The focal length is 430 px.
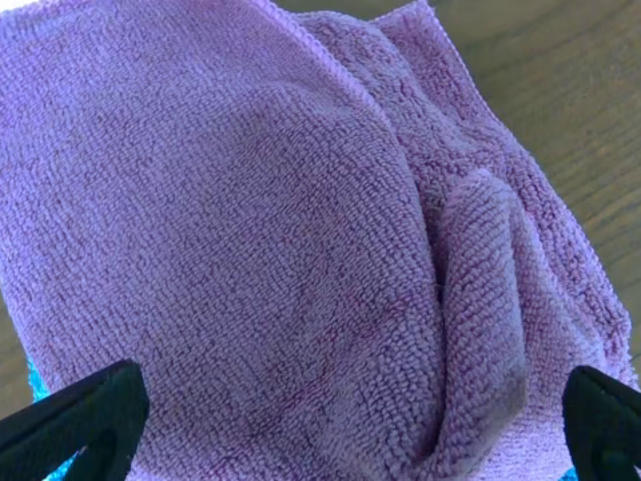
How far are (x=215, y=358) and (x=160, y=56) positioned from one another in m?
0.092

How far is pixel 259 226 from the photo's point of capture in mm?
119

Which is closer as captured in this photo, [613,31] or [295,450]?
[295,450]

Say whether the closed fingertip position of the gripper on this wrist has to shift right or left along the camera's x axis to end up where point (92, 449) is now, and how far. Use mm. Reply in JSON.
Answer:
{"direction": "left", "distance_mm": 50}

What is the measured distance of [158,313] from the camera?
11.8cm

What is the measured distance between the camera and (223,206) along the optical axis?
121 millimetres

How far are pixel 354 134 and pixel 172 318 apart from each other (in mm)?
70

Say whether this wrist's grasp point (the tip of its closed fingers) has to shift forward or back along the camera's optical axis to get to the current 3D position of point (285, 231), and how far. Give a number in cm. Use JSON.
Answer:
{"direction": "forward", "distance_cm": 2.3}

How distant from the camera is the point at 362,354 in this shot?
10.1cm

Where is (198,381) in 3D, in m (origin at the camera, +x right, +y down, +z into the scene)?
(-0.031, 0.036, 0.113)

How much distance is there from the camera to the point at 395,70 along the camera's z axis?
0.143 metres

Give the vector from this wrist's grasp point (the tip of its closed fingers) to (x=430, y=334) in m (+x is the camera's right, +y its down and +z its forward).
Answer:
(0.019, -0.013, 0.003)

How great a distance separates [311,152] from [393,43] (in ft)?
0.214

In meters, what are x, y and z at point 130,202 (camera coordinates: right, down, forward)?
(-0.053, -0.011, 0.124)

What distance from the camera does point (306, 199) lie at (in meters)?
0.117

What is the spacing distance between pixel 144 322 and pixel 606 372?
135mm

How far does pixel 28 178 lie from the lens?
0.421 feet

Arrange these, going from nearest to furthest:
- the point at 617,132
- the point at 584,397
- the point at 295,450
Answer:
the point at 584,397
the point at 295,450
the point at 617,132

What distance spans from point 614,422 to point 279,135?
0.335 feet

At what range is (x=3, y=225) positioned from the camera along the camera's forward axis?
12.7cm

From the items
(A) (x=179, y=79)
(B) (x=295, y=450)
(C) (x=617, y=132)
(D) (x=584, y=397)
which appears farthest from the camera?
(C) (x=617, y=132)

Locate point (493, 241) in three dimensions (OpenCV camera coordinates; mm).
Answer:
(42, 0, 102)

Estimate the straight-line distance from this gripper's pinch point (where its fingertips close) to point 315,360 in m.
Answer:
0.016

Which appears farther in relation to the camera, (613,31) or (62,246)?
(613,31)

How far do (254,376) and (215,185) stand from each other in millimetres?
52

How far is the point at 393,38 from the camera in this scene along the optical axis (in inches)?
6.16

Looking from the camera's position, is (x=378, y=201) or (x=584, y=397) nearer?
(x=584, y=397)
